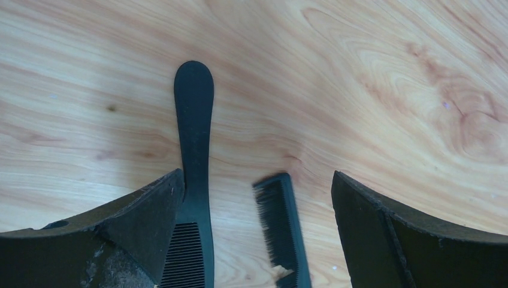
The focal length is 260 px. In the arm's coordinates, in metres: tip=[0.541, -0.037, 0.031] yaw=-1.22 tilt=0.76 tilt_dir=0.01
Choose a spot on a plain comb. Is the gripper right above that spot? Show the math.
Plain comb: pixel (274, 195)
Where the gripper would land: (248, 169)
Error right in the picture ~ 0.017 m
Error up in the picture ~ -0.019 m
Picture right, in the arm's axes = (cos(yaw), sin(yaw)) = (cos(-1.22), sin(-1.22)) = (0.344, -0.939)
Picture up, in the arm's axes = (-sin(yaw), cos(yaw)) = (0.939, 0.344)
Move = error right * picture right + error up * picture up = 0.017 * (0.344, -0.939) + (-0.019) * (0.939, 0.344) = (-0.012, -0.022) m
New position = tip + move = (0.541, -0.037) + (-0.012, -0.022) = (0.529, -0.059) m
Length of the move = sqrt((-0.012)**2 + (-0.022)**2) = 0.025 m
Lined up (within 0.02 m)? 0.025 >= 0.02, so no
